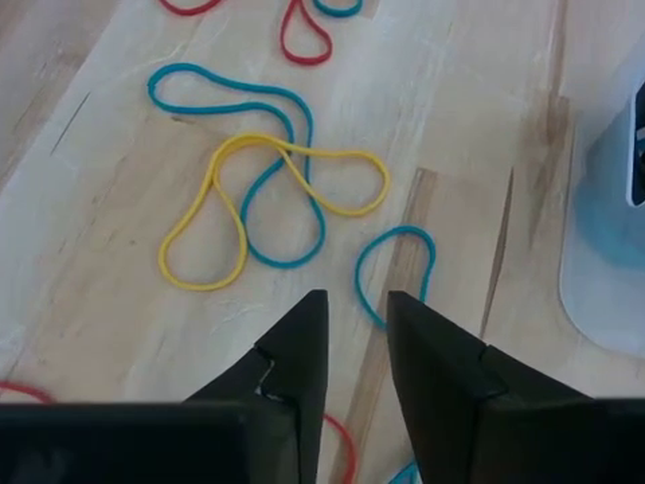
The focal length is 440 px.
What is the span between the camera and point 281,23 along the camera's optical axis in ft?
0.766

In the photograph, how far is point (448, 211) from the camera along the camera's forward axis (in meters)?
0.200

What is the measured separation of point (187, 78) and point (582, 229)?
8.01 inches

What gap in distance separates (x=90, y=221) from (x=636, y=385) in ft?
0.794

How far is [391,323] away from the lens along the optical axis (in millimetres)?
102

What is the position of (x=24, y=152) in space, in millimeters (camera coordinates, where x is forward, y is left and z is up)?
(204, 140, 42)

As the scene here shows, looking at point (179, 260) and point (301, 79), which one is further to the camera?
point (301, 79)

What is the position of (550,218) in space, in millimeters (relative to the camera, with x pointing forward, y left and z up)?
(200, -105, 11)

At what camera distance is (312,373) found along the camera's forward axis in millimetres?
67

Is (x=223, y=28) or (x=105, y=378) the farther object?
(x=223, y=28)

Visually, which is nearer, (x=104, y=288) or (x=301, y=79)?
(x=104, y=288)

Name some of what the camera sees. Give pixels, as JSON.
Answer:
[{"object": "yellow band", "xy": [242, 140]}, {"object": "small blue band", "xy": [395, 269]}]

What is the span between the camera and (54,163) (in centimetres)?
20.3

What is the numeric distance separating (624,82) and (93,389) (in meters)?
0.292

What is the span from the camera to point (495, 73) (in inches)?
8.90

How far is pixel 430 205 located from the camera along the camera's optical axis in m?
0.200

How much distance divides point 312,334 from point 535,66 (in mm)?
217

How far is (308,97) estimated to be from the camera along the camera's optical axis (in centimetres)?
21.8
